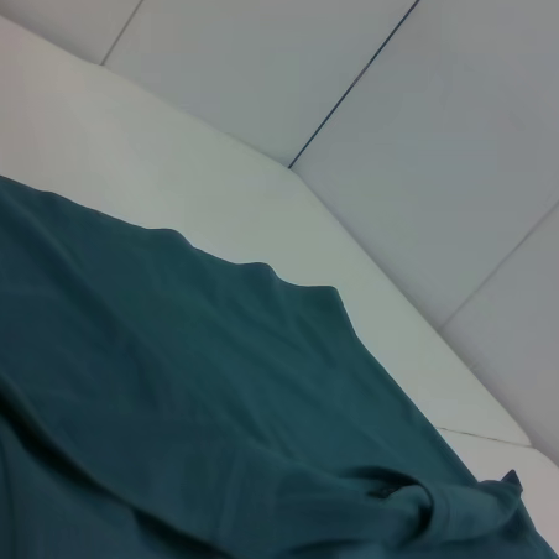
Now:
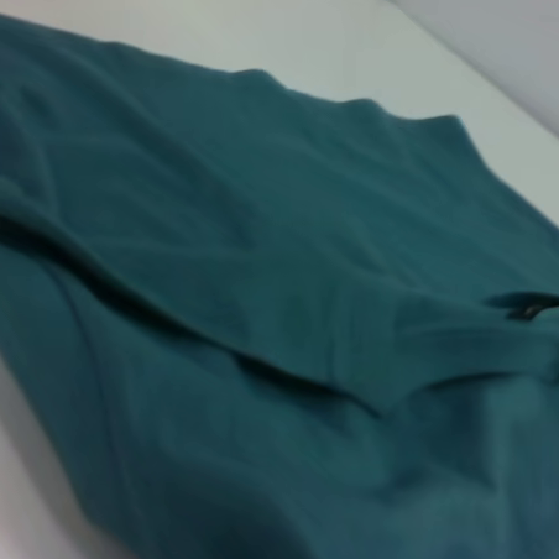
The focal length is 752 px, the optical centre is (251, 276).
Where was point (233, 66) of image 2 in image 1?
[149, 223]
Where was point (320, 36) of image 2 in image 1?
[226, 199]
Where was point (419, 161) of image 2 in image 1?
[301, 328]
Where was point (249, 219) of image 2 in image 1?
[154, 374]
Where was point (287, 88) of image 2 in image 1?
[194, 248]
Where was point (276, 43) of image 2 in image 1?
[188, 203]
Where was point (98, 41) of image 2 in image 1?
[35, 190]
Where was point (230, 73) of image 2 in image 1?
[147, 230]
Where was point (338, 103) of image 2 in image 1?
[236, 265]
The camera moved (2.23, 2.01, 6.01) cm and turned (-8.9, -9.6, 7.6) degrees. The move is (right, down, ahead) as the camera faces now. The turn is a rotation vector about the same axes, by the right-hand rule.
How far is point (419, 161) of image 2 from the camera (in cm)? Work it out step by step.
In image 1: (301, 328)
Lens distortion: small
Without the rotation = (301, 328) rotated by (8.9, 9.6, -7.6) degrees = (429, 195)
Shift in y = 195 - 161 = 34 px
Pixels from centre = 195 - 276 = -81 px
Depth = (focal length * move down - pixels from centre * move ahead) / shift = (752 * 2.01 - (-81) * 6.01) / 34 = (1511.52 - (-486.81)) / 34 = 1998.33 / 34 = 58.8 cm
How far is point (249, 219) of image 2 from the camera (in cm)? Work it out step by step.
In image 1: (154, 374)
Lens distortion: small
Without the rotation = (154, 374) rotated by (8.9, 9.6, -7.6) degrees = (287, 260)
Shift in y = 260 - 219 = 41 px
Pixels from centre = 260 - 276 = -16 px
Depth = (focal length * move down - pixels from centre * move ahead) / shift = (752 * 2.01 - (-16) * 6.01) / 41 = (1511.52 - (-96.16)) / 41 = 1607.68 / 41 = 39.2 cm
